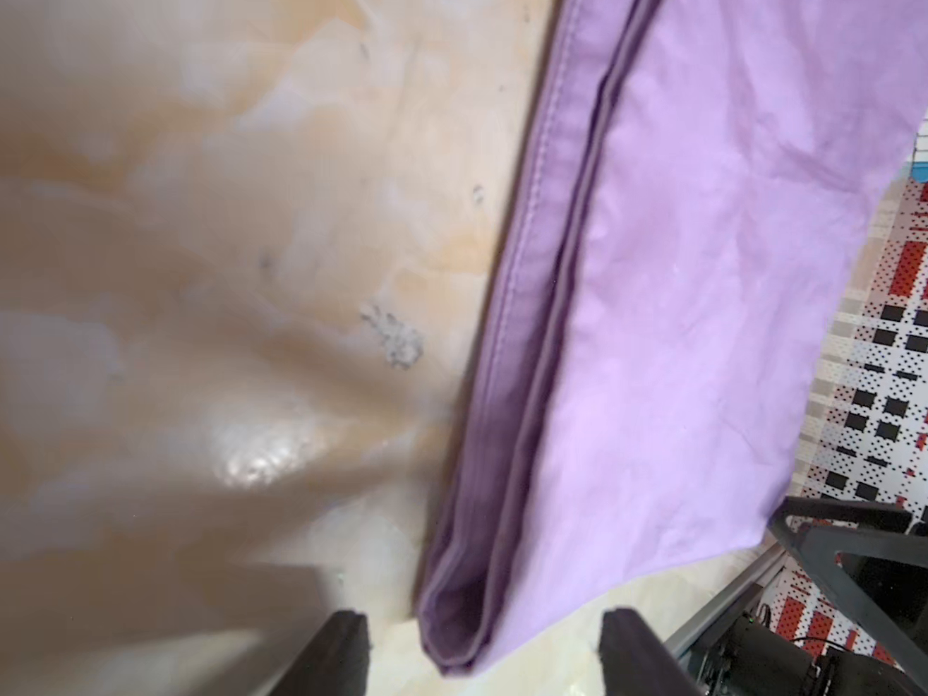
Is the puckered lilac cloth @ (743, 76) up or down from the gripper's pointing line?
up
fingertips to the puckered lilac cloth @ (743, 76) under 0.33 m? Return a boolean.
true
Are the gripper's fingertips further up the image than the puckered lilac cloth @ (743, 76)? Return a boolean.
false
